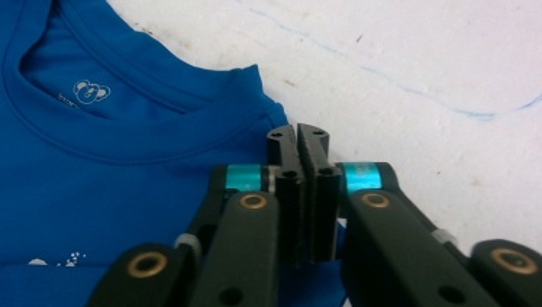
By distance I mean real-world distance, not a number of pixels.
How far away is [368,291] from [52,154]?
0.404ft

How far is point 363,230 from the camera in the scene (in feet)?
0.21

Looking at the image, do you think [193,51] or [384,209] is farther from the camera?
[193,51]

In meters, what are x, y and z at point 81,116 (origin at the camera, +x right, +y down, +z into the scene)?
(-0.076, -0.015, 0.124)

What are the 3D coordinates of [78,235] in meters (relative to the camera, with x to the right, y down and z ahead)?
(-0.067, 0.029, 0.108)

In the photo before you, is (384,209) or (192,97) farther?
(192,97)

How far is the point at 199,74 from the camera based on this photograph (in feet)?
0.44

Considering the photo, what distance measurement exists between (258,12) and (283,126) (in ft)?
0.26

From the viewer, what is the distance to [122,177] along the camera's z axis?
115mm

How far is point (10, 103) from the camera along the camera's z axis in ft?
0.43

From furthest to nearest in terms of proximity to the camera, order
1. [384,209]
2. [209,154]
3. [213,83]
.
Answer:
[213,83] → [209,154] → [384,209]

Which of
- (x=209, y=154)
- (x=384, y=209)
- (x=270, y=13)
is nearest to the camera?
(x=384, y=209)

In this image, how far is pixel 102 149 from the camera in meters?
0.12

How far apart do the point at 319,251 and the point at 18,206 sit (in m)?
0.11

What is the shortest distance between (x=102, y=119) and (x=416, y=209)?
11.5cm

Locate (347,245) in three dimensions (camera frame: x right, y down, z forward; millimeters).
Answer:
(18, 21, 73)

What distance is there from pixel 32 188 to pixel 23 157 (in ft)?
0.05

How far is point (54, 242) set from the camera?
0.11 meters

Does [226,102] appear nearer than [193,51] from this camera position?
Yes

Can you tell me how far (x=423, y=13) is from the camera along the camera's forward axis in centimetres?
14.7

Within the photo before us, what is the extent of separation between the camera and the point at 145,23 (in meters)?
0.16

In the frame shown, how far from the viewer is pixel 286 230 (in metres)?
0.08

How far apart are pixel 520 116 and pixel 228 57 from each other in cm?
12.0
